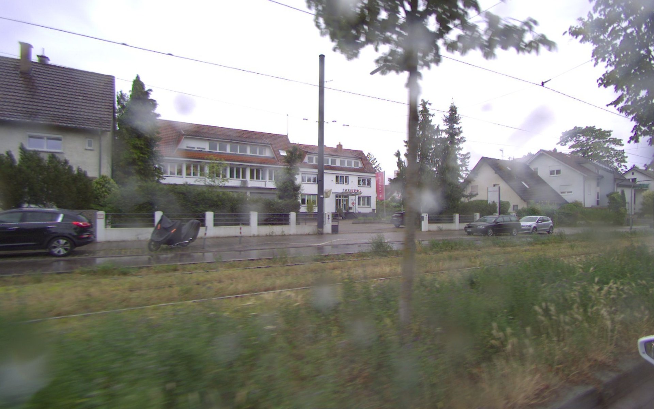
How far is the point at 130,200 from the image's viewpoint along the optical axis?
671 inches

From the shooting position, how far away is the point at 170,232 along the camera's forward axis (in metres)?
13.7

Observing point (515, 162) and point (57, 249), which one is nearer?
point (57, 249)

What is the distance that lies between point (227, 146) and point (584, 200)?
52275 millimetres

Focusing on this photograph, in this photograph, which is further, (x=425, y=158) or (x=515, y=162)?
(x=515, y=162)

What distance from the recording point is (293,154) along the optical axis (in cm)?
2198

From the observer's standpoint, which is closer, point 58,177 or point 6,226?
point 6,226

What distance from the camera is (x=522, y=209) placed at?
1560 inches

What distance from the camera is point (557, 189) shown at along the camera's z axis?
171 ft

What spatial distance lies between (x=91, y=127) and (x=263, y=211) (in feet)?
36.1

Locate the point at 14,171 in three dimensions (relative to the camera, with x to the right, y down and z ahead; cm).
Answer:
(-1277, -138, 1360)

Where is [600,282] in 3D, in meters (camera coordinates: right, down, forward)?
(3.73, 1.00, 4.63)

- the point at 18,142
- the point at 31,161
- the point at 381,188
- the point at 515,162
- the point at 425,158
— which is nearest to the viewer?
the point at 31,161

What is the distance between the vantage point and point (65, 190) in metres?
15.2

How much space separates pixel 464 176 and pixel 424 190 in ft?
24.0

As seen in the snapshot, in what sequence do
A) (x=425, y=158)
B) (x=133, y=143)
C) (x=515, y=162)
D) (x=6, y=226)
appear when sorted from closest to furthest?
(x=6, y=226) < (x=133, y=143) < (x=425, y=158) < (x=515, y=162)

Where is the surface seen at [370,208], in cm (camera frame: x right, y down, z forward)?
(674, 28, 5557)

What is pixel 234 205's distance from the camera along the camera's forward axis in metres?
19.8

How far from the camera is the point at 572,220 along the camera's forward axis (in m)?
38.9

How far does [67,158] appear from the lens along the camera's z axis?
19415mm

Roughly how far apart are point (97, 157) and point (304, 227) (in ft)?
42.8

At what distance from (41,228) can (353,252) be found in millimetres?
10896

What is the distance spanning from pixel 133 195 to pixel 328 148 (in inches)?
1602
